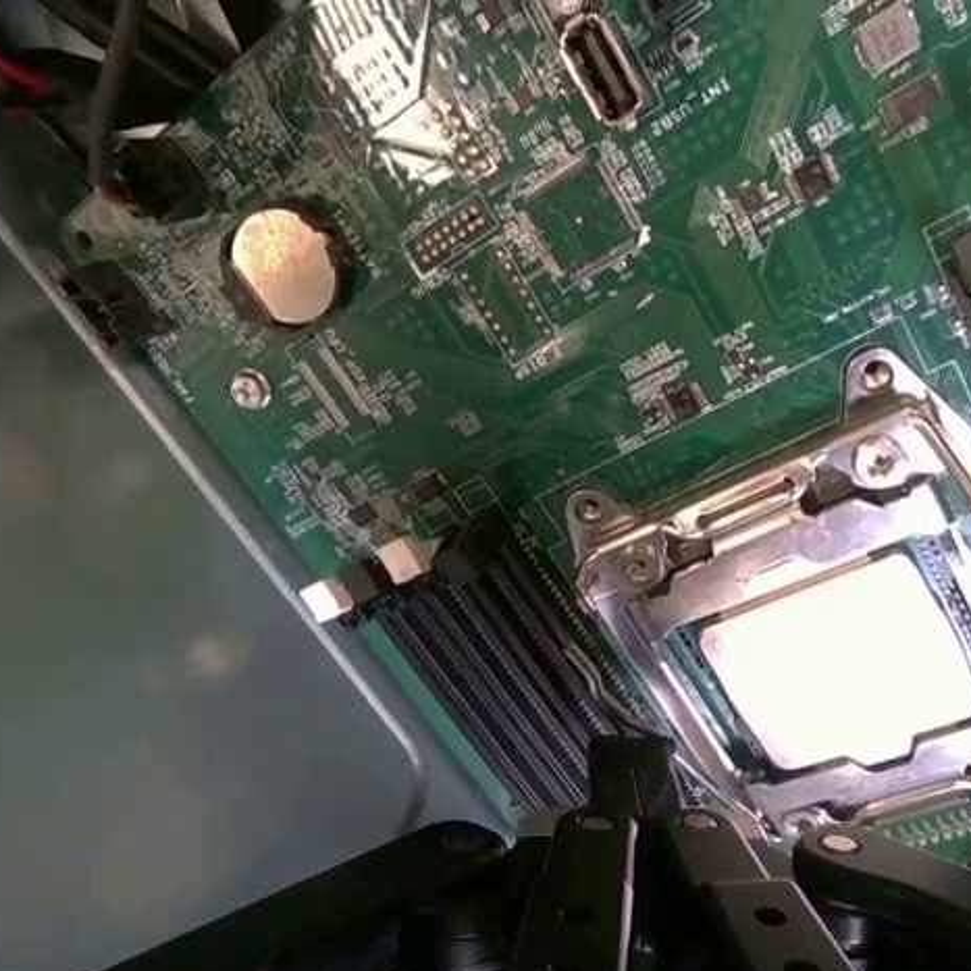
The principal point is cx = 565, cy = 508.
Where in 3D space is the socket, relative to the camera? Use the camera axes x forward, y left, z up and give the answer in inches. (5.8, -2.0, -0.7)
in camera coordinates (x forward, y left, z up), what is the position of the cpu? use inches. (6.0, -2.0, -1.1)
